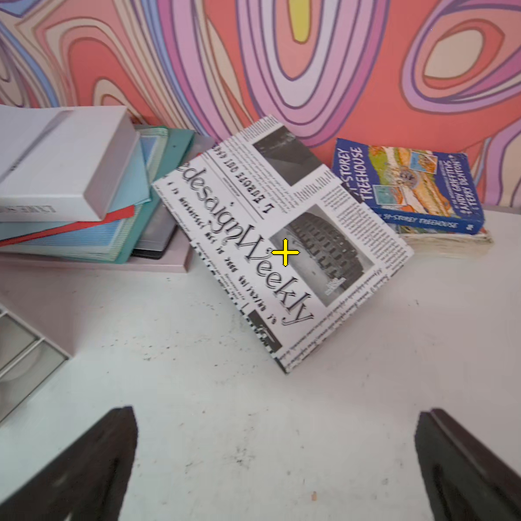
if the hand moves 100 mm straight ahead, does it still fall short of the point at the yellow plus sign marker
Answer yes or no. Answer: yes
